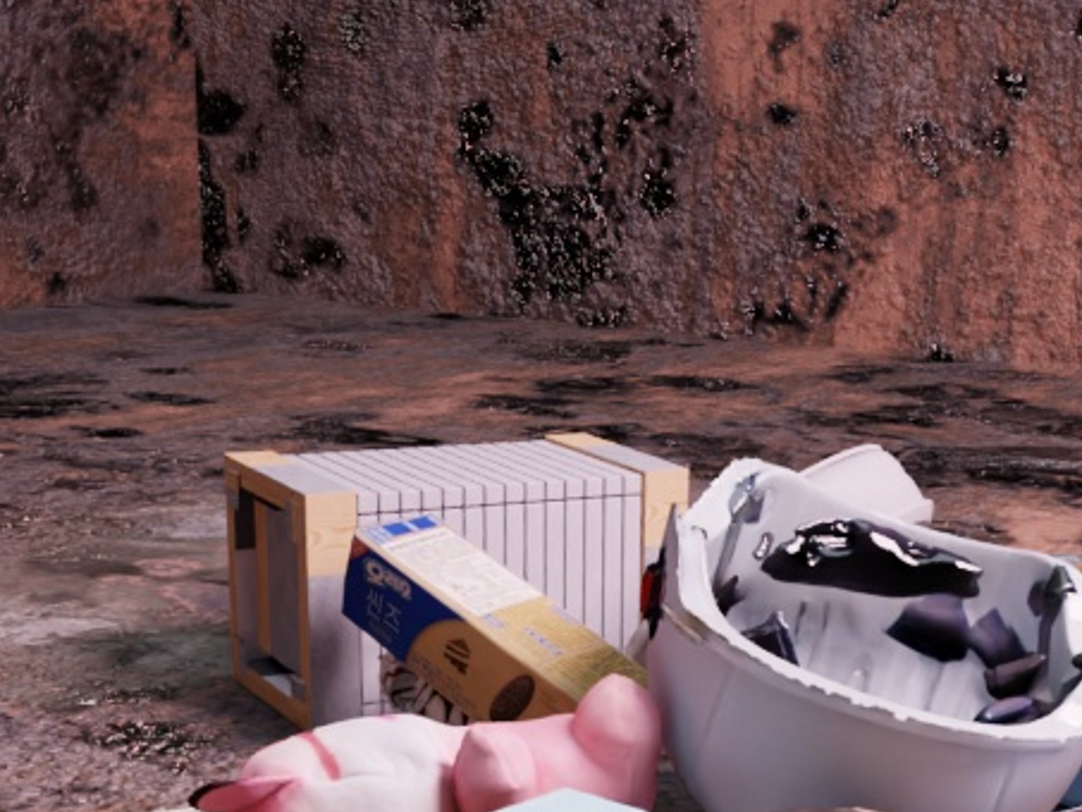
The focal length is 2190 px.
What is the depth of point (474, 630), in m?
1.136
